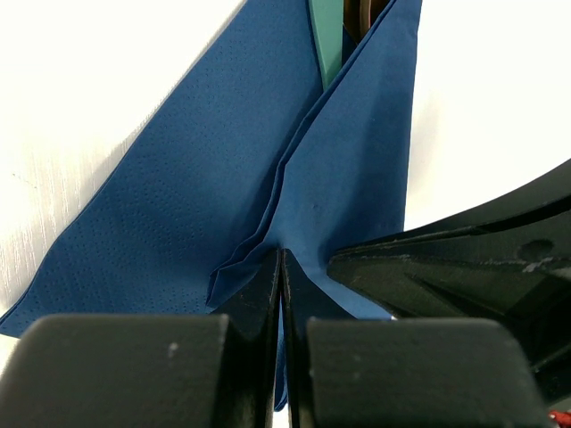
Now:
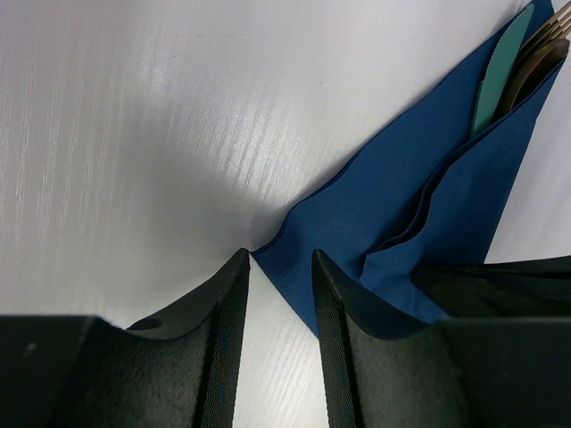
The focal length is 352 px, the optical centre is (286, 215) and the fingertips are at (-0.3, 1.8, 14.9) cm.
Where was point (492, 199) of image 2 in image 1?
[386, 150]
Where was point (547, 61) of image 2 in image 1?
out of view
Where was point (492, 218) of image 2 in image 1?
[393, 175]
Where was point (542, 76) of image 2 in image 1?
out of view
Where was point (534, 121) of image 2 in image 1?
[415, 35]
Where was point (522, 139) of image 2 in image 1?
[402, 64]
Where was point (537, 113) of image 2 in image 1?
[416, 22]
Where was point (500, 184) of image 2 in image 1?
[391, 128]
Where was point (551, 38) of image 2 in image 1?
out of view
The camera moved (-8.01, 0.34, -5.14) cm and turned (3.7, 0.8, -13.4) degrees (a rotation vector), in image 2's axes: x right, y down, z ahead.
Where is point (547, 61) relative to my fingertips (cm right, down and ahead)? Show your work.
In image 1: out of view, so can't triangulate
Estimated depth ≈ 18.6 cm
Right of the camera ≈ 14.0 cm
Down from the camera ≈ -8.3 cm
Offset = (right, down, depth) − fingertips = (14.0, -8.3, 18.6) − (-0.3, 1.8, 14.9) = (14.3, -10.1, 3.7) cm
Would closing now pinch that exact spot? no
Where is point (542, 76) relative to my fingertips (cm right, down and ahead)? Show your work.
In image 1: out of view, so can't triangulate
Estimated depth ≈ 19.1 cm
Right of the camera ≈ 14.2 cm
Down from the camera ≈ -7.7 cm
Offset = (right, down, depth) − fingertips = (14.2, -7.7, 19.1) − (-0.3, 1.8, 14.9) = (14.5, -9.5, 4.2) cm
Would closing now pinch that exact spot? no
